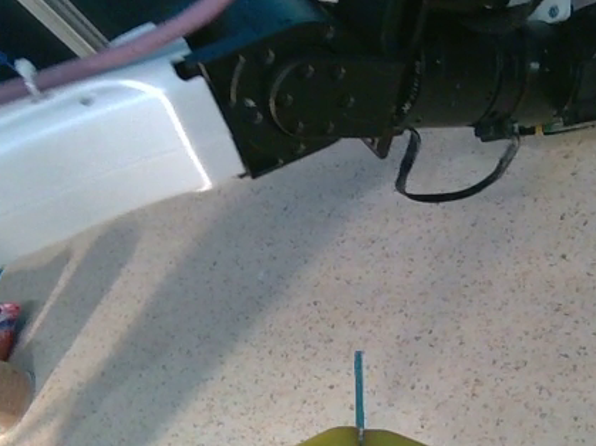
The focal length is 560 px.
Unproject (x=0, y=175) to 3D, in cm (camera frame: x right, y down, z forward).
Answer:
(-10.7, -1.7, 21.3)

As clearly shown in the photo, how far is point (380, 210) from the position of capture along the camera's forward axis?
45.9 centimetres

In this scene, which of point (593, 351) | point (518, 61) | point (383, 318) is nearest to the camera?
point (518, 61)

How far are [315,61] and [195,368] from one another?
1.091 ft

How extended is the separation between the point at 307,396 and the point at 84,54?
2.553ft

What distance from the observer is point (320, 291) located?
44.5 centimetres

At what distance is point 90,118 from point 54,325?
1.594ft

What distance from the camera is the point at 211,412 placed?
437 mm

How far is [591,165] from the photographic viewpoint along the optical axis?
37.3cm

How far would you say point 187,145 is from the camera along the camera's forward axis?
223mm

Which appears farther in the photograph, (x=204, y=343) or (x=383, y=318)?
(x=204, y=343)

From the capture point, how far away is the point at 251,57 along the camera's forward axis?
0.210 m

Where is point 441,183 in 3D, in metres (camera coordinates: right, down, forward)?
(0.115, -0.031, 0.438)

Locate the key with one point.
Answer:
(359, 396)

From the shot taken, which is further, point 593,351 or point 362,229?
point 362,229

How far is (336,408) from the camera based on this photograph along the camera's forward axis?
14.85 inches

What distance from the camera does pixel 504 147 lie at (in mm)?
428

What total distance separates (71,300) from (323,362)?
35.7cm
